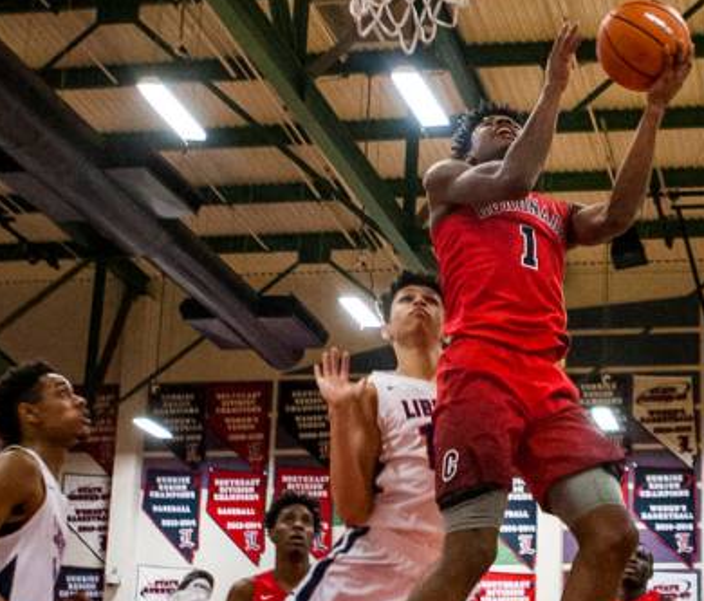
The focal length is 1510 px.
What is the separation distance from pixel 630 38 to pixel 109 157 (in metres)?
11.5

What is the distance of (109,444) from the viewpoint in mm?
26873

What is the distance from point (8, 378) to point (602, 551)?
7.18 ft

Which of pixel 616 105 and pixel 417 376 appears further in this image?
pixel 616 105

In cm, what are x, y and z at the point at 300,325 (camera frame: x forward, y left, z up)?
(2103, 71, -35)

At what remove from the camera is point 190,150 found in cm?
2216

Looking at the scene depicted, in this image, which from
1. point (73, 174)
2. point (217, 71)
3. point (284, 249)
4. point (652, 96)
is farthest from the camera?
point (284, 249)

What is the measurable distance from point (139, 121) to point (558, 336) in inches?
680

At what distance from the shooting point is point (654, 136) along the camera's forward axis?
15.7 feet

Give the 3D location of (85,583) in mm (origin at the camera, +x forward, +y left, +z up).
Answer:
(26021, 4532, -4844)

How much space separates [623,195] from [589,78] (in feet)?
48.8

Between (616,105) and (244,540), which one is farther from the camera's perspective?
(244,540)

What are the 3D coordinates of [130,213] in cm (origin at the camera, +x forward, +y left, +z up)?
(1680, 240, 94)

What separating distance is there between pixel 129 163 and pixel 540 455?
1167cm

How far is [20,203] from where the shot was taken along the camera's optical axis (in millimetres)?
24296

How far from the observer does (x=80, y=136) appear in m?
15.5

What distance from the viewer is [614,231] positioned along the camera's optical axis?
5.06 meters

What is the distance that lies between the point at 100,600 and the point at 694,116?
1311 cm

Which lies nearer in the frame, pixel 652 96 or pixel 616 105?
pixel 652 96

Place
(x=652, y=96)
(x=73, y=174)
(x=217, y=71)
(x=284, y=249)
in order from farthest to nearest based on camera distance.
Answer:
(x=284, y=249) → (x=217, y=71) → (x=73, y=174) → (x=652, y=96)

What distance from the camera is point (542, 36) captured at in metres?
18.3

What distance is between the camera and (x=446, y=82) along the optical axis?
60.9ft

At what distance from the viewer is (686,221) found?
2391 centimetres
